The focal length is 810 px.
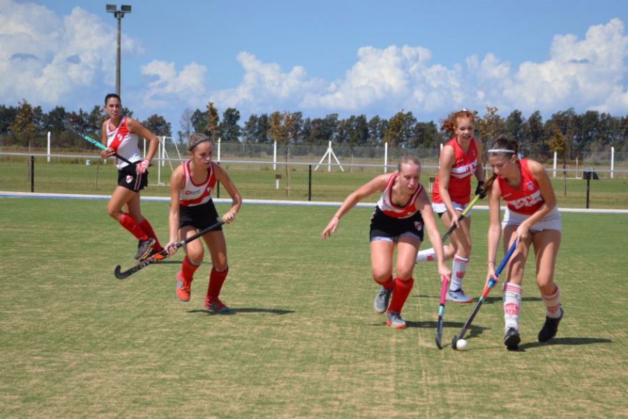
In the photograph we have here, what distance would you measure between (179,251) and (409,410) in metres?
8.00

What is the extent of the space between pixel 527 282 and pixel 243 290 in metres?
3.44

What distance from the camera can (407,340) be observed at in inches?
252

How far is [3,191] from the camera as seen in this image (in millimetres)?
26891

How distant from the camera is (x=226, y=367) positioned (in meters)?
5.41

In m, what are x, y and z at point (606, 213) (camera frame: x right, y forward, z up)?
(8.53, 23.66, -0.11)

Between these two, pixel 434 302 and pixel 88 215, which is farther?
pixel 88 215

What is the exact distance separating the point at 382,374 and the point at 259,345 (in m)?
1.17

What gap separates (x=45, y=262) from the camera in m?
10.5

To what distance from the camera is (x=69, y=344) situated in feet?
19.8

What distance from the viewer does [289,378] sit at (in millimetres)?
5164

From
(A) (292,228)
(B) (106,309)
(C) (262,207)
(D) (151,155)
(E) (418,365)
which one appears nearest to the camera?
(E) (418,365)

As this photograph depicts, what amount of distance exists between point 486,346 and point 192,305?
296 centimetres

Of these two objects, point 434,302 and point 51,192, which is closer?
point 434,302

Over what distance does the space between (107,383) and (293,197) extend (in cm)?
2328

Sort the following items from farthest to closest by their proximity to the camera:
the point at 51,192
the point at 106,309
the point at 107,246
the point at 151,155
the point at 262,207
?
the point at 51,192, the point at 262,207, the point at 107,246, the point at 151,155, the point at 106,309

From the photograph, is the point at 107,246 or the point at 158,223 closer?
the point at 107,246

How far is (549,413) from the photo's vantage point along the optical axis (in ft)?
14.8

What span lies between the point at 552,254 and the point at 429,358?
1.33 meters

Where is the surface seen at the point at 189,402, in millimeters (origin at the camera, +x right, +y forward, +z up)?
(-711, 4621, -1101)

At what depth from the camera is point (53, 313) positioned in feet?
23.6

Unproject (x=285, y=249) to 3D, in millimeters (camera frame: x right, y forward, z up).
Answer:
(-445, 12430, -616)

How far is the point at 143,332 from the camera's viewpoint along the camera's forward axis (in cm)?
650
